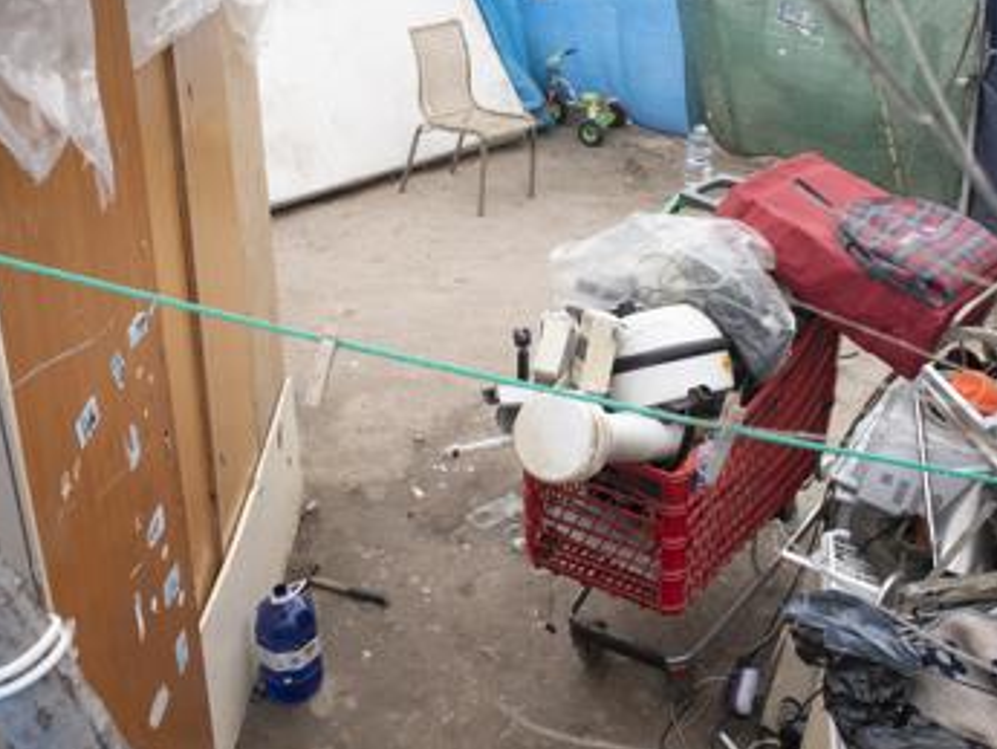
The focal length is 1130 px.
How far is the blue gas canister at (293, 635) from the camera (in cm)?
292.6
